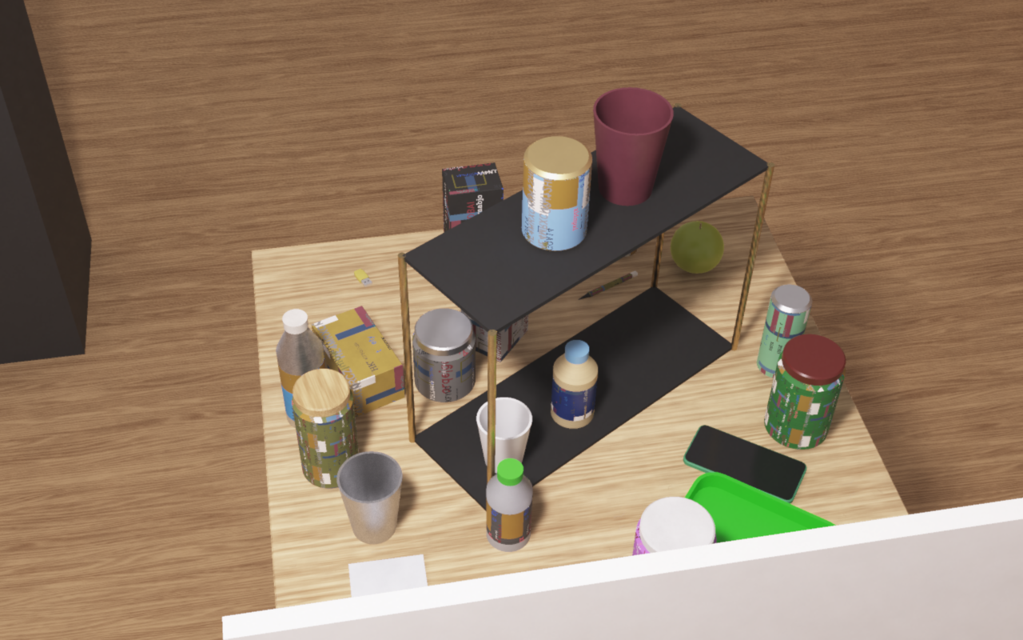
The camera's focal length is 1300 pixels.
<question>Estimate the camera's range to the phone at (745,462). A rough figure will do.</question>
<answer>165 cm.</answer>
<question>Guess how far point (504,557) is from the lens. A rough figure will do.</question>
<answer>155 cm.</answer>
<question>Along the viewing direction, how far away is the jar at (805,391)? A rough figure will do.</question>
<answer>159 cm.</answer>
<question>If I'm looking through this camera, how far away is the cup at (507,426)? A rough figure will do.</question>
<answer>164 cm.</answer>
<question>Camera distance of point (262,466)? A rough figure will do.</question>
<answer>278 cm.</answer>
<question>what depth is point (597,291) at
A rough figure will do.</question>
<answer>187 cm.</answer>
